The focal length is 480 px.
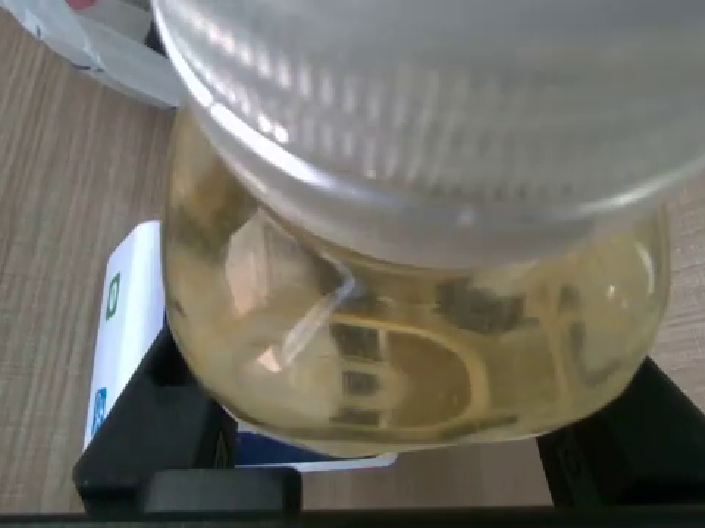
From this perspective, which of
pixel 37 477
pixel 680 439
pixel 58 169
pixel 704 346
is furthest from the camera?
pixel 704 346

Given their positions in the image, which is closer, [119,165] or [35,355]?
[35,355]

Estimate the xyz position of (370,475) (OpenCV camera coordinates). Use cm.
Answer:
(1.0, 11.4, 25.7)

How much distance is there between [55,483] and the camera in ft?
0.586

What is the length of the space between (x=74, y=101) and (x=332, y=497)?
9.26 inches

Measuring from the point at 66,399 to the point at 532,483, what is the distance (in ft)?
0.943

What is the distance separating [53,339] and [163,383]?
0.147 m

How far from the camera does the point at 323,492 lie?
238 mm

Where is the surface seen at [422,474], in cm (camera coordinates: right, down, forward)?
(4.0, 12.1, 27.8)

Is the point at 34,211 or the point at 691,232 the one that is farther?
the point at 691,232

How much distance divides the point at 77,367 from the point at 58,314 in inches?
0.94

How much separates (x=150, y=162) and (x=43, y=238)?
0.212 ft

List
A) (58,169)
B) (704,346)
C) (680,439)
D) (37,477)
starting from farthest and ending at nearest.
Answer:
(704,346) → (58,169) → (37,477) → (680,439)

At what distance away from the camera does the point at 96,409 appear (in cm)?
17.9

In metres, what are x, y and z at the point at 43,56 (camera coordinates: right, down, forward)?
(-0.151, -0.102, 0.224)

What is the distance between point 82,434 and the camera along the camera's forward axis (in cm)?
18.8

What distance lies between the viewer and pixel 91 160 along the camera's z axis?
223 millimetres

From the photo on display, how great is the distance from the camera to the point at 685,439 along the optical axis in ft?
0.237

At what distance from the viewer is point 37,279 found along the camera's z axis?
0.195 meters

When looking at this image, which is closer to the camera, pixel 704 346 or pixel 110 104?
pixel 110 104

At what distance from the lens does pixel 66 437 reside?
0.605 ft

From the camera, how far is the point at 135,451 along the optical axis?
6.8 cm

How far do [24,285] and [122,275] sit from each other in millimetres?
44
